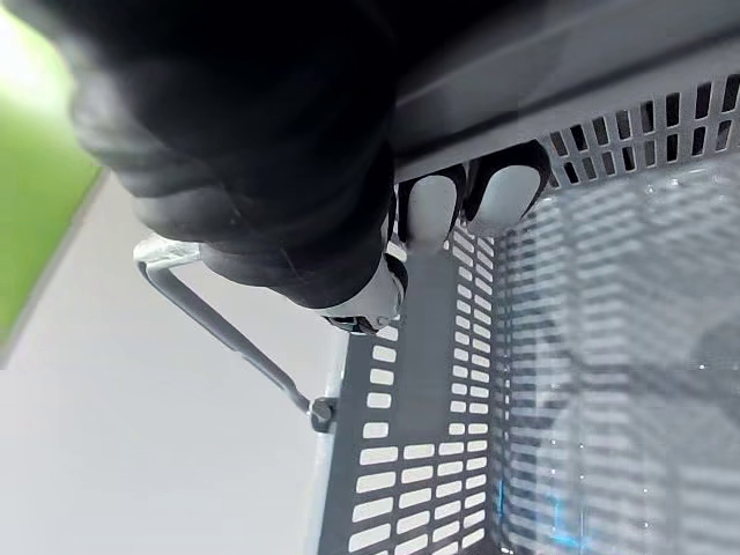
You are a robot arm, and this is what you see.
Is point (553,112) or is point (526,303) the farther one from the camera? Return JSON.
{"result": "point (526,303)"}
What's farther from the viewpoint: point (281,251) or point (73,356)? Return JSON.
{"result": "point (73,356)"}
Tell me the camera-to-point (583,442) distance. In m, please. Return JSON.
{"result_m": 0.262}
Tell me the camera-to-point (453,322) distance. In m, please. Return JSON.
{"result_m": 0.269}
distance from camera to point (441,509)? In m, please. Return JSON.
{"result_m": 0.238}
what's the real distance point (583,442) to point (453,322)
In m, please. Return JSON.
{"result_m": 0.131}
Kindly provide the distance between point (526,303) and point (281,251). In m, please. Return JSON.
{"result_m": 0.284}
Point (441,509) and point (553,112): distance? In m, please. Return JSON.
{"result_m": 0.253}
